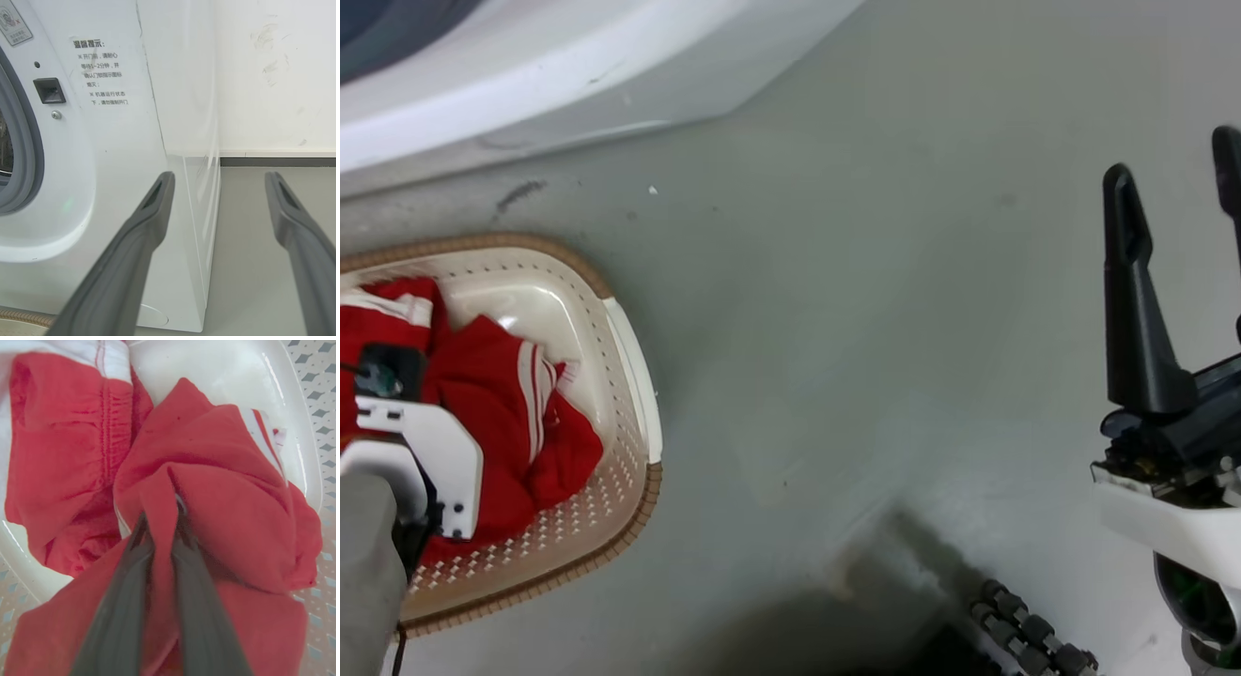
> How much distance separates the camera from the dark baseboard @ (x=310, y=161)?
[A] 79.8cm
[B] 345.6cm
[C] 166.0cm
[A] 79.8cm
> How much distance separates the camera from pixel (x=145, y=153)?
[A] 14.6cm
[B] 21.6cm
[B] 21.6cm
> How much distance separates the camera from pixel (x=234, y=293)?
[A] 84.7cm
[B] 50.9cm
[B] 50.9cm
> How much distance separates the camera from pixel (x=204, y=299)?
[A] 45.2cm
[B] 23.5cm
[A] 45.2cm
